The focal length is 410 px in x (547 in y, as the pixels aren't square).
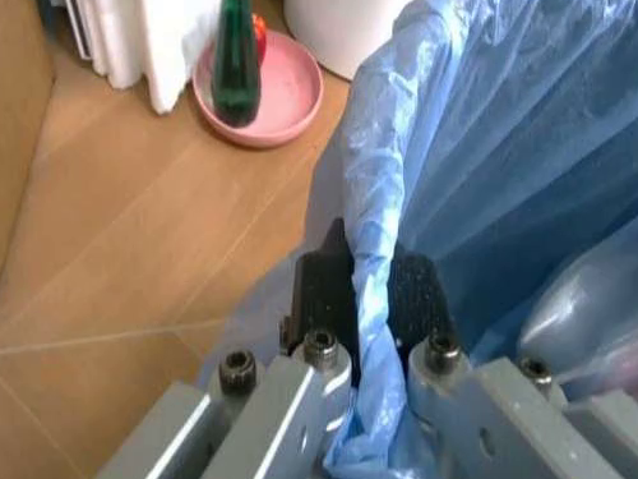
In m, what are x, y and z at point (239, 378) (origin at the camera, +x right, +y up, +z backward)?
(-0.018, -0.024, -0.093)

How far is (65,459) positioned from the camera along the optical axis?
429mm

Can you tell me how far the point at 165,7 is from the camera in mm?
585

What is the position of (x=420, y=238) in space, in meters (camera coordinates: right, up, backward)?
(0.053, 0.000, -0.214)

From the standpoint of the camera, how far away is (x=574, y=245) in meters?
0.21

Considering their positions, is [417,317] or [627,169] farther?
[627,169]

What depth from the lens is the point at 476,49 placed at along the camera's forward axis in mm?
148

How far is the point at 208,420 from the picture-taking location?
3.20 inches

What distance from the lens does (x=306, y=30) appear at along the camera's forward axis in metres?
0.76

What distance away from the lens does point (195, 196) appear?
1.979 feet

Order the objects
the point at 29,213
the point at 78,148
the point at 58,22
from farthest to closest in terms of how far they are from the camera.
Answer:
the point at 58,22 → the point at 78,148 → the point at 29,213

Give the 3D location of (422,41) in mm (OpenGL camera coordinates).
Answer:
(31, 44, -123)

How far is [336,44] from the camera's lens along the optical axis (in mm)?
734

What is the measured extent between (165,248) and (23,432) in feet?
0.71

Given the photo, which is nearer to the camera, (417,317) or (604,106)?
(417,317)

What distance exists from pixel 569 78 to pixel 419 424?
0.14m

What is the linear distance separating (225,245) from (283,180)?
12.5 centimetres

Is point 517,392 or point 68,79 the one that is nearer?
point 517,392

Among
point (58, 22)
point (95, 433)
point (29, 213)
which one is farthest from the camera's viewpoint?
point (58, 22)

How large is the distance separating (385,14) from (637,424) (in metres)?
0.68

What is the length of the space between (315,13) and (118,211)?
41.5 cm

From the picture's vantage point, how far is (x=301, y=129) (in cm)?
67.1

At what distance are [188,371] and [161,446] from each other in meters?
0.45
